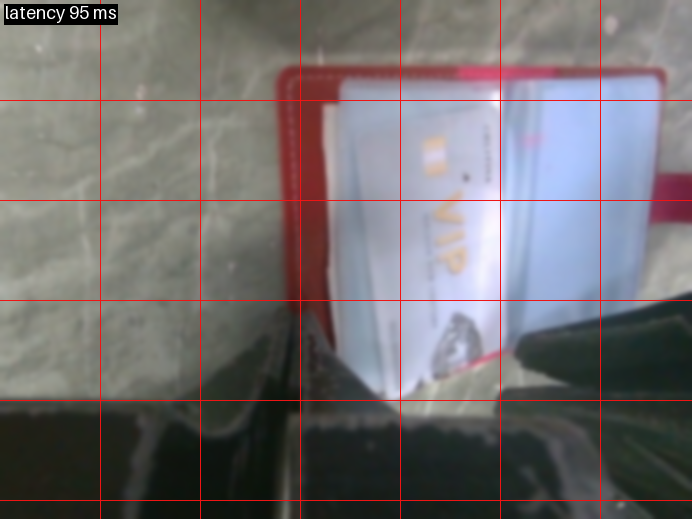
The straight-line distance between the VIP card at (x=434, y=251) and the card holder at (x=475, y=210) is 0.020 meters.
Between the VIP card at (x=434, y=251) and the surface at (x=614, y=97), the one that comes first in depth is the VIP card at (x=434, y=251).
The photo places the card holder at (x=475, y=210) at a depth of 0.164 meters.
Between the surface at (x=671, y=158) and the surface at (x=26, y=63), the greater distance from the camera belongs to the surface at (x=671, y=158).
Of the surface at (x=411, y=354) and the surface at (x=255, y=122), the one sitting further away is the surface at (x=411, y=354).
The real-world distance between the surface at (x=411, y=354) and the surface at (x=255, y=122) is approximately 0.087 meters.
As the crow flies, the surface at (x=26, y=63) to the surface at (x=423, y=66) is 0.107 meters.
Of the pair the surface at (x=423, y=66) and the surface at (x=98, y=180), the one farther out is the surface at (x=423, y=66).
